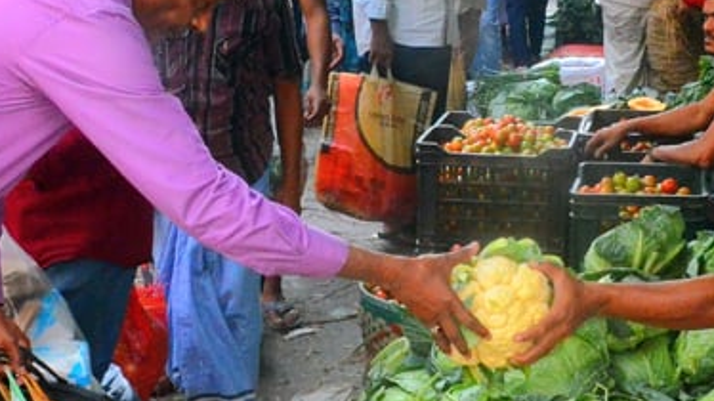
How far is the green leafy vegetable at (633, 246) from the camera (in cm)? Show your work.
Opposite edges: (586, 276), (683, 216)
True size ≈ 36.0 cm
Size in the image = sqrt((683 - 586)^2 + (276 - 216)^2) = 114 px
Focal length ≈ 1360 px
Distance from the camera = focal length * true size / size in the image = 1360 * 36.0 / 114 = 429.5 cm
